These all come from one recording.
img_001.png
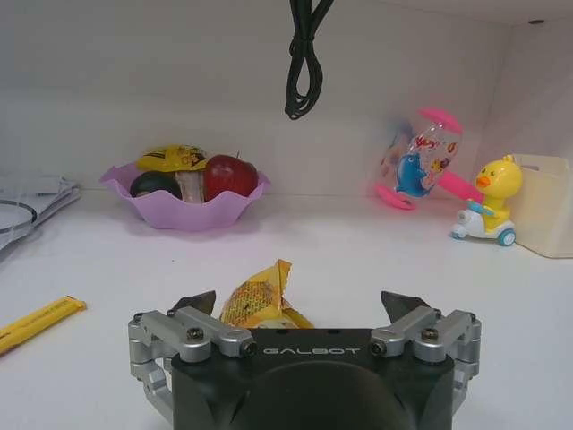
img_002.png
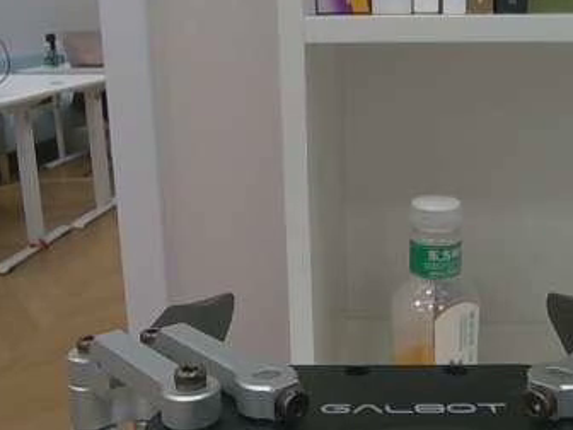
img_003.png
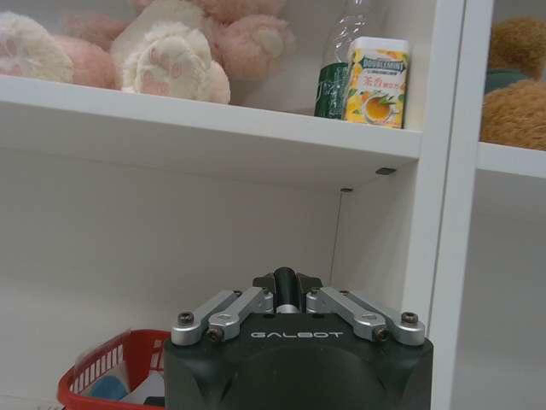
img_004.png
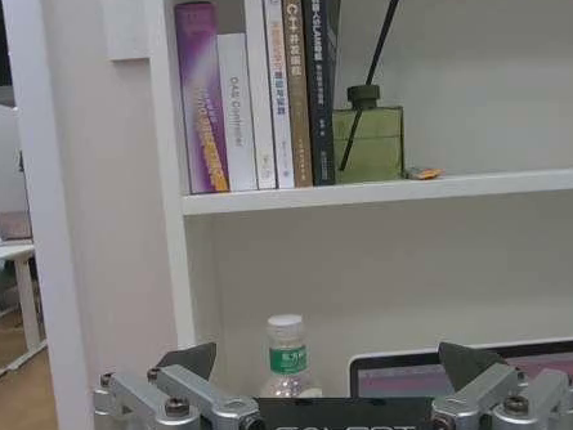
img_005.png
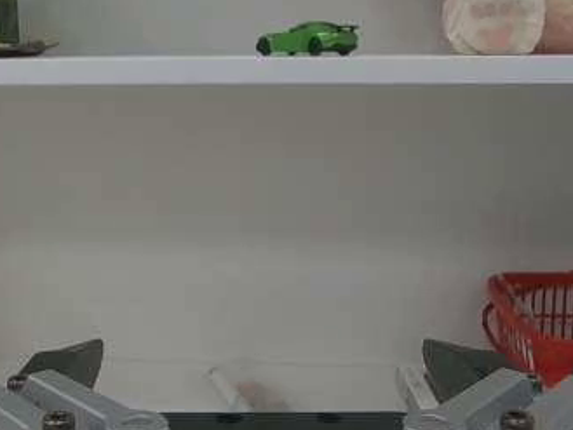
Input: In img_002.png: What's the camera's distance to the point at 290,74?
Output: 465mm.
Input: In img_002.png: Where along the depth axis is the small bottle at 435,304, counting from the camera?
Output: 510mm.
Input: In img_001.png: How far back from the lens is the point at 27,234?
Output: 379mm.
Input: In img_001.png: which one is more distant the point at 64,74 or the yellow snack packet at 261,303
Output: The point at 64,74.
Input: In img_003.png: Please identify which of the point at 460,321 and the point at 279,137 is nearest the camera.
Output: The point at 279,137.
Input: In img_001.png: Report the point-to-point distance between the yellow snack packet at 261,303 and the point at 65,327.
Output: 149mm.
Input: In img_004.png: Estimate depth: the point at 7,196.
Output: 5343mm.
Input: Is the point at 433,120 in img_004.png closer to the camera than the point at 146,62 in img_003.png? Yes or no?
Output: No.
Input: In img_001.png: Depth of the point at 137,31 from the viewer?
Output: 492mm.
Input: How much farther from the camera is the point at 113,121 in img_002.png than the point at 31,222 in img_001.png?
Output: 391mm.
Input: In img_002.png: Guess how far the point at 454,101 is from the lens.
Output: 683mm.
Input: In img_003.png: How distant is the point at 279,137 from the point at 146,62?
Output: 112mm.
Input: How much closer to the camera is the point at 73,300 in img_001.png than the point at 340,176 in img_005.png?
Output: 455mm.
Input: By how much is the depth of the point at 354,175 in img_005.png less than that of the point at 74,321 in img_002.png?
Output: 1798mm.
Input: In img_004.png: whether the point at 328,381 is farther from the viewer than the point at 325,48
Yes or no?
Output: Yes.
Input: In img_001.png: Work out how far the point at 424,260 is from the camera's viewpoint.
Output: 425mm.
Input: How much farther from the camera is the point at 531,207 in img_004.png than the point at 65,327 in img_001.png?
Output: 504mm.
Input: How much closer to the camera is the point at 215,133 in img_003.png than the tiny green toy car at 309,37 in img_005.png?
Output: 272mm.
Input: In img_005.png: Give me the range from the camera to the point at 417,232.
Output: 744mm.
